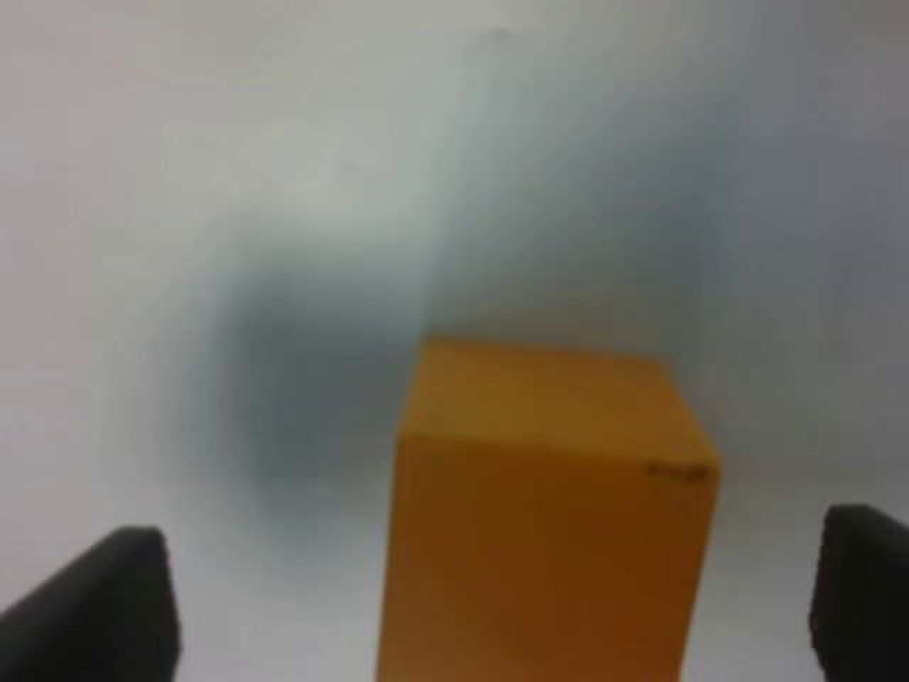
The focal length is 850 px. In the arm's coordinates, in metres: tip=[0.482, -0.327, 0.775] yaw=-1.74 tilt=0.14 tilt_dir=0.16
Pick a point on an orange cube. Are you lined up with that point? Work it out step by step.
Orange cube: at (557, 475)
Where the gripper would land: (484, 566)
Error right in the picture ≈ 0.009 m
Error up in the picture ≈ 0.017 m
Picture right, in the arm's axes = (cos(yaw), sin(yaw)) = (cos(-1.74), sin(-1.74)) = (-0.168, -0.986)
Picture up, in the arm's axes = (-sin(yaw), cos(yaw)) = (0.986, -0.168)
Move = error right × picture right + error up × picture up = 0.009 × (-0.168, -0.986) + 0.017 × (0.986, -0.168) = (0.015, -0.012) m
Target = tip + move = (0.482, -0.327) + (0.015, -0.012) = (0.497, -0.339) m
Distance to move = √(0.015² + (-0.012)²) = 0.019 m
Lined up (within 0.02 m)? 0.019 < 0.02, so yes
